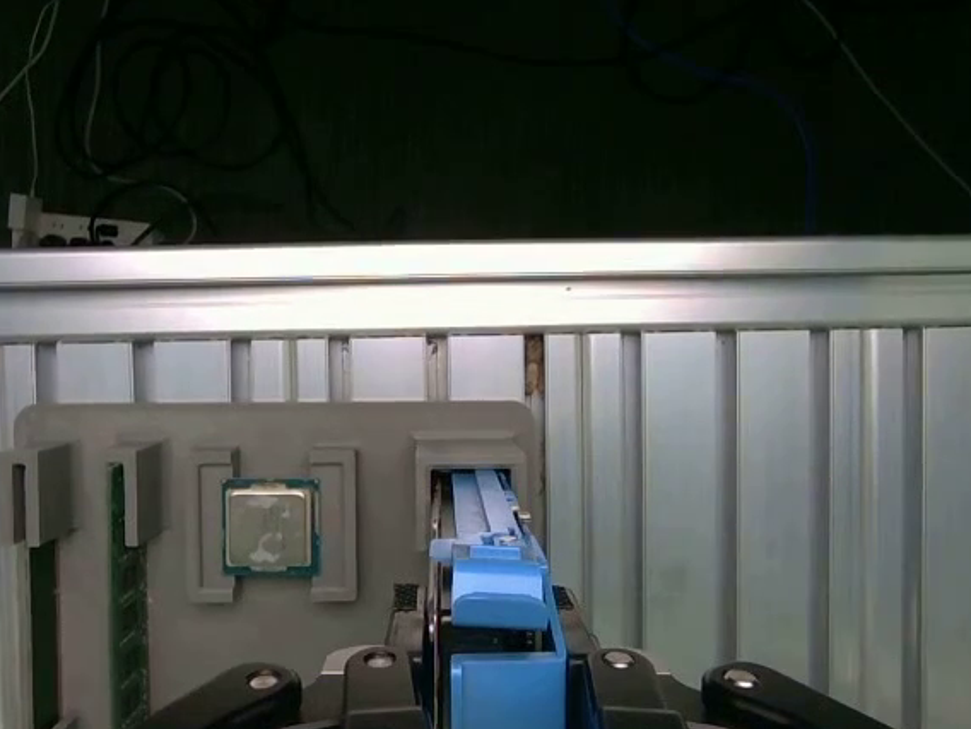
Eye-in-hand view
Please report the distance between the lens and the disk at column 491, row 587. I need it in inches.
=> 5.1 inches, roughly.
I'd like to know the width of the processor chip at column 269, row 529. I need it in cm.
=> Somewhere near 3.6 centimetres.
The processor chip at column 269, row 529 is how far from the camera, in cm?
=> Depth: 25.6 centimetres.
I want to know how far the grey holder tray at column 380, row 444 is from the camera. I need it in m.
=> Approximately 0.269 metres.
